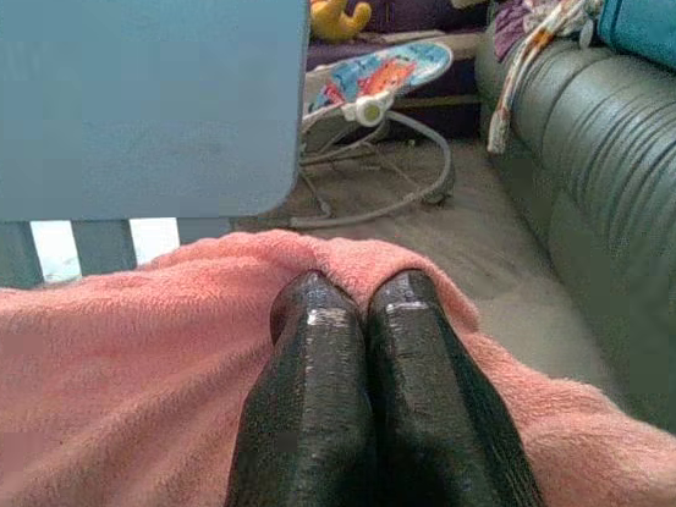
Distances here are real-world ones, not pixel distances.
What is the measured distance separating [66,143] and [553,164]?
2.449 feet

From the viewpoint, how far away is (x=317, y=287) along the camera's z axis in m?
0.085

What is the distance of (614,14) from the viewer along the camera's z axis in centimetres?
82.8

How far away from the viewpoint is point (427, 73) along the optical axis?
3.969 ft

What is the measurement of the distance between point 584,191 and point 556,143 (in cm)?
13.2

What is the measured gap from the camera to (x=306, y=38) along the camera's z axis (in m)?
0.344

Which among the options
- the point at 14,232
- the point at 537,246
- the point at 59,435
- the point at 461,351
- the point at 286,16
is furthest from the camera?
the point at 537,246

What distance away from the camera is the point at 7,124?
372 mm

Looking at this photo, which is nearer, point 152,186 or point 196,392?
point 196,392

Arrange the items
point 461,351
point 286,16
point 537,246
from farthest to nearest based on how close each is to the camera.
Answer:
point 537,246
point 286,16
point 461,351

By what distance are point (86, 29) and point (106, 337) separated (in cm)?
32.5

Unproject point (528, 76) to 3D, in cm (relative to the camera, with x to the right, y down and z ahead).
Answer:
(37.1, -34.5, 97.4)

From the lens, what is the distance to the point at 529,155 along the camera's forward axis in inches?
38.05

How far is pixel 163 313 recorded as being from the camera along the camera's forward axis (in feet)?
0.349

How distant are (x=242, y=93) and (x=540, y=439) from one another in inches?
12.85

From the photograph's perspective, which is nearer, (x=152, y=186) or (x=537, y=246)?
(x=152, y=186)

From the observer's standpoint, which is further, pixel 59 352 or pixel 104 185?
pixel 104 185

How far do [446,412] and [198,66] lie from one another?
0.347 metres

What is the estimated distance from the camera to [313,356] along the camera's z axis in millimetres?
64

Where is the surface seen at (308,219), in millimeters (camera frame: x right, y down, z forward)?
(-75, -87, 1269)

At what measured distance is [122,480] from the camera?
0.087m

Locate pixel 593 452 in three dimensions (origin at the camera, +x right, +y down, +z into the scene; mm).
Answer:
(39, 30, 76)

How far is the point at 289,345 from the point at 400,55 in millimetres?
1445
